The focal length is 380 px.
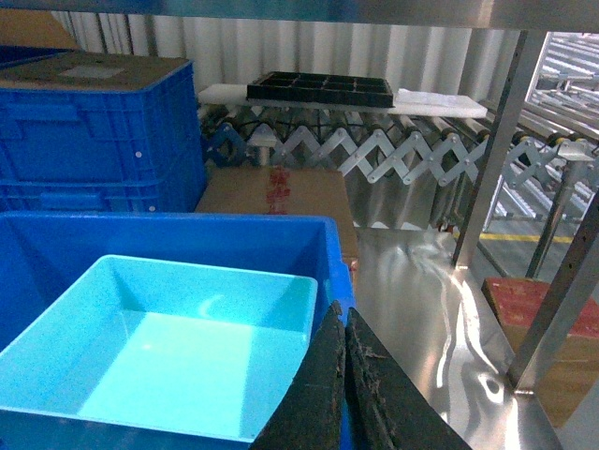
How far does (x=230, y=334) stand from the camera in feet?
1.849

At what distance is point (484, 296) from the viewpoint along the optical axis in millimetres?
1057

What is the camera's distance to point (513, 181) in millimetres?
1158

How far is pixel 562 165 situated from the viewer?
44.12 inches

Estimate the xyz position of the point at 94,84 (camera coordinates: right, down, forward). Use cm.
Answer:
(-38.8, -27.2, 68.0)

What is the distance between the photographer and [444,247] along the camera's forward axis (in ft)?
3.695

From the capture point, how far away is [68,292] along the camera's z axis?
19.25 inches

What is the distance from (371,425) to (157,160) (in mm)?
707

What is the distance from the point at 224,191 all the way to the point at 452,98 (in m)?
0.904

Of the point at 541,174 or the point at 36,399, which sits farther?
the point at 541,174

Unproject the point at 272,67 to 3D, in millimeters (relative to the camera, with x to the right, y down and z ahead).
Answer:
(-150, -739, 1666)

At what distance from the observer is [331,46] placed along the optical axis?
1623 mm

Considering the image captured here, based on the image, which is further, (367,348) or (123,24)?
(123,24)

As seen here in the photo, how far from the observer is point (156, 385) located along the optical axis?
489 millimetres

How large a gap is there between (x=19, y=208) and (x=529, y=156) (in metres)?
1.298

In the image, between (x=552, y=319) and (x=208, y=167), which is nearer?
(x=552, y=319)

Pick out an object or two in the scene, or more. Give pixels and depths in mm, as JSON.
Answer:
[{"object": "roller conveyor", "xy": [375, 141], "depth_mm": 1125}]

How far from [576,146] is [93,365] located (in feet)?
4.304
